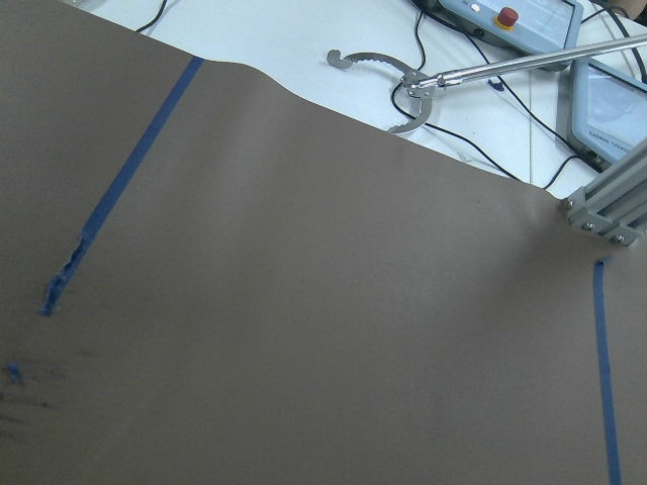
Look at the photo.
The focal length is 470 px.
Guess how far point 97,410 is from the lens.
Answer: roughly 26.4 centimeters
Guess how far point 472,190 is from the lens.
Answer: roughly 42.9 centimeters
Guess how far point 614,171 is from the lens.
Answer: roughly 39.7 centimeters
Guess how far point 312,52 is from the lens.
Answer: roughly 62.2 centimeters
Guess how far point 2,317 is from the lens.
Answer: roughly 27.4 centimeters
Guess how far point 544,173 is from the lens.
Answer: roughly 62.9 centimeters
